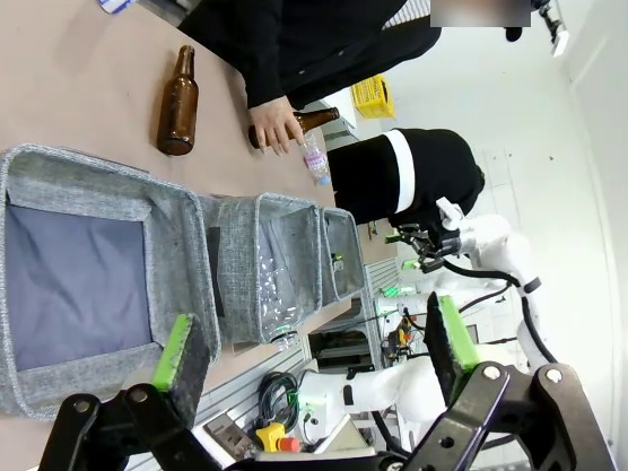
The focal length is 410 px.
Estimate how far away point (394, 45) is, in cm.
93.3
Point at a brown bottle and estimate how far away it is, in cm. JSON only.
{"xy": [176, 129], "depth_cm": 54.5}
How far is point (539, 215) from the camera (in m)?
3.048
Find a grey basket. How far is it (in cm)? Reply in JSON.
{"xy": [41, 180], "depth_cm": 35.6}
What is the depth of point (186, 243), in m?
0.510
